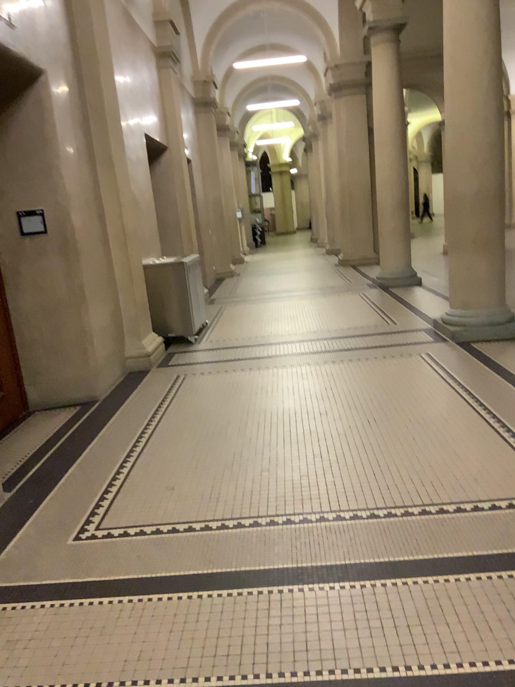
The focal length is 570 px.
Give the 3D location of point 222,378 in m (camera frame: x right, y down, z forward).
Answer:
(-0.29, 0.37, 4.96)

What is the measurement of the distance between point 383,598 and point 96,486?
1.78 metres

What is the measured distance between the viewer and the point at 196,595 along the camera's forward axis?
2.20 m

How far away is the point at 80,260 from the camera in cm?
494

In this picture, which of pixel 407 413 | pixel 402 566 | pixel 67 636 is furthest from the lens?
pixel 407 413

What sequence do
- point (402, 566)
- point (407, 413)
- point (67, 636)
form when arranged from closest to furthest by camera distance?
point (67, 636)
point (402, 566)
point (407, 413)

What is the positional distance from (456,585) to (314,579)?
0.53 m

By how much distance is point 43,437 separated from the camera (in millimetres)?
4082

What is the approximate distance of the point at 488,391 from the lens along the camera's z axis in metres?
3.97

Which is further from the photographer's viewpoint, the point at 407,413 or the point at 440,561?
the point at 407,413

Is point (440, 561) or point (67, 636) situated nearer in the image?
point (67, 636)

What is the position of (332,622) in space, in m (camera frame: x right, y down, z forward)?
(0.27, 1.00, 1.99)

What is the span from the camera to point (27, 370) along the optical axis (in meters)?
4.86

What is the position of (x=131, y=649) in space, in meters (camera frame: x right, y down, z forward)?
(-0.43, 1.09, 1.97)

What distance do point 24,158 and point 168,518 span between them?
128 inches

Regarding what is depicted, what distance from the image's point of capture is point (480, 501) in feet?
8.59

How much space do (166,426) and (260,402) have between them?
726mm

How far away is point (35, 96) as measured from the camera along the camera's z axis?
4488 mm

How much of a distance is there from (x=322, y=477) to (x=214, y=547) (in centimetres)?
76

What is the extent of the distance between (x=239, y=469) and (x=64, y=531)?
964 millimetres

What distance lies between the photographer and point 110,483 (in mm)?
3219

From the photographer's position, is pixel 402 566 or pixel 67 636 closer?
pixel 67 636

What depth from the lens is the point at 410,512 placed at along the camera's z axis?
8.51ft
